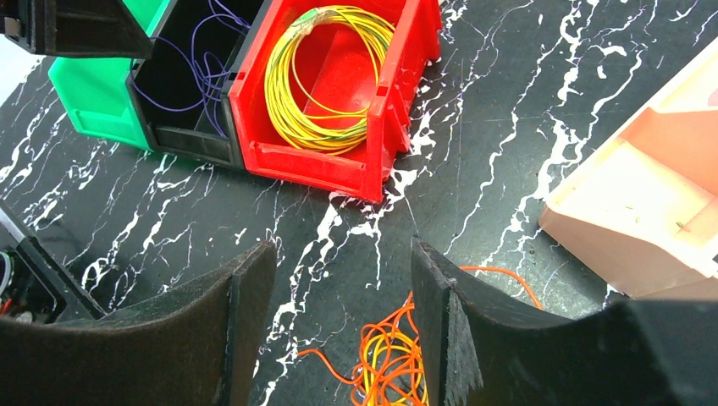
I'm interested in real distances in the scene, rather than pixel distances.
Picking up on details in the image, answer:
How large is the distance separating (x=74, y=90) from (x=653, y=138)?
50.8 cm

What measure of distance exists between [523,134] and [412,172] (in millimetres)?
86

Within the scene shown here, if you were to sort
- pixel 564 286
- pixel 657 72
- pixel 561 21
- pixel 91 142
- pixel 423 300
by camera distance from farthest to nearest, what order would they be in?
pixel 91 142, pixel 561 21, pixel 657 72, pixel 564 286, pixel 423 300

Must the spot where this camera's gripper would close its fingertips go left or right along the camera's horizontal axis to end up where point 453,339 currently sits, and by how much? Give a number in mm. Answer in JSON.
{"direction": "right", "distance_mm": 30}

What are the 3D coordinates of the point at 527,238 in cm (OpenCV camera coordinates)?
(11.3, 2.2, 24.6)

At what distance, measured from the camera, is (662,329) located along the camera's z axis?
1.27 inches

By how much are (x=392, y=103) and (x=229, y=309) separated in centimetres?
17.8

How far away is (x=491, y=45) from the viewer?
0.304 meters

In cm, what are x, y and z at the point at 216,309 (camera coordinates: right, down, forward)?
(-3.4, 2.4, 8.7)

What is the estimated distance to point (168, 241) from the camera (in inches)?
13.67

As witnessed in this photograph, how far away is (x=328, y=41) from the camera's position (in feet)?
1.143

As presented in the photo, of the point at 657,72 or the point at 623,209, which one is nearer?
the point at 623,209

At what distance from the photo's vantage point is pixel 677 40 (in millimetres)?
257

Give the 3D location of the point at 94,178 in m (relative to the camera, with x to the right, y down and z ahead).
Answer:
(-0.302, -0.033, 0.414)

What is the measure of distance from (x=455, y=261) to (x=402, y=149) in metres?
0.091

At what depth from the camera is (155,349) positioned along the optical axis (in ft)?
0.200

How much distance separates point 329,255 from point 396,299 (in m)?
0.063

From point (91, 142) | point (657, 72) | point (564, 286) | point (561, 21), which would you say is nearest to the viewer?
point (564, 286)

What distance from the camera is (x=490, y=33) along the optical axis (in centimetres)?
30.8

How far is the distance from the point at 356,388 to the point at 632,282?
0.586 feet

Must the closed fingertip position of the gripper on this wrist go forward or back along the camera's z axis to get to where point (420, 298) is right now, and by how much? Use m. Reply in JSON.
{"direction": "back", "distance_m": 0.021}

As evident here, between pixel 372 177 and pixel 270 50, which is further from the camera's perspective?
pixel 270 50

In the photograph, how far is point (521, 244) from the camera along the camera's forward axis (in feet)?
0.807

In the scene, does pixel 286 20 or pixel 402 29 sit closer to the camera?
pixel 402 29

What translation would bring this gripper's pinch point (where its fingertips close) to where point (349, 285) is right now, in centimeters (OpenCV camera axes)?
(0.0, 4.1, 12.6)

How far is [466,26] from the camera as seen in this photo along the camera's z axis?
31.8 cm

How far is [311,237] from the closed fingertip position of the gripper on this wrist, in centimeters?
15.3
